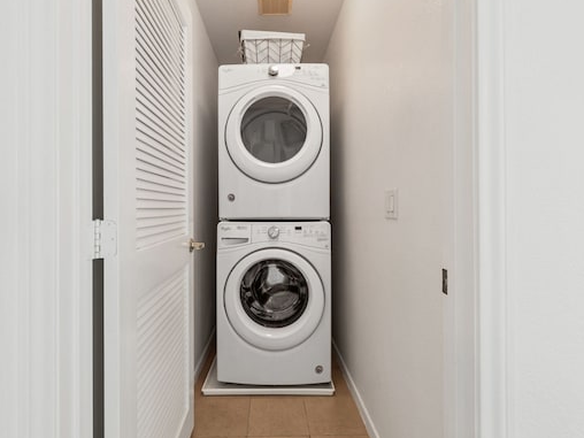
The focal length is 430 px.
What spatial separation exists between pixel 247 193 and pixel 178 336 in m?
0.99

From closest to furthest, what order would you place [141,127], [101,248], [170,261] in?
[101,248]
[141,127]
[170,261]

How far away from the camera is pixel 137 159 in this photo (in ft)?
3.65

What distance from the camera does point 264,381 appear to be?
231 centimetres

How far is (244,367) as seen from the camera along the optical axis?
232cm

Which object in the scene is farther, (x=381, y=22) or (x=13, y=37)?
(x=381, y=22)

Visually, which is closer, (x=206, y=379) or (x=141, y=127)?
(x=141, y=127)

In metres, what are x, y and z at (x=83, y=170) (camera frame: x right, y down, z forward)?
(-0.40, -0.09, 0.80)

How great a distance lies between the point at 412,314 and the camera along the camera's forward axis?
1383mm

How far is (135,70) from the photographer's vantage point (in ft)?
3.49

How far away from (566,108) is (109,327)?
37.3 inches

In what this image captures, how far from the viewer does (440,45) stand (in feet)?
3.59

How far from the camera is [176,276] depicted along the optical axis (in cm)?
152

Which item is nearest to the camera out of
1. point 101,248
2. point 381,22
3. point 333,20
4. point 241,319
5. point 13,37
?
point 13,37

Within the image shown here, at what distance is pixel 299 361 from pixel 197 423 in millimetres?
614

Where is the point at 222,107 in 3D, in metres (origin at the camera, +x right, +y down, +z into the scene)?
(-0.39, -0.62, 2.36)

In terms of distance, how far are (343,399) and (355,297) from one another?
1.72 feet

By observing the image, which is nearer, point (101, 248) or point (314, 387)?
point (101, 248)

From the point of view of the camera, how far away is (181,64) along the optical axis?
164 cm

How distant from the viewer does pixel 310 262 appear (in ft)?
7.64

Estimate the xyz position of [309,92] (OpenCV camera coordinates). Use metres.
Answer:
(0.10, -0.70, 2.36)

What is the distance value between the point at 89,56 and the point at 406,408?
1361 mm

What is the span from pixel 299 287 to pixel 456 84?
69.4 inches
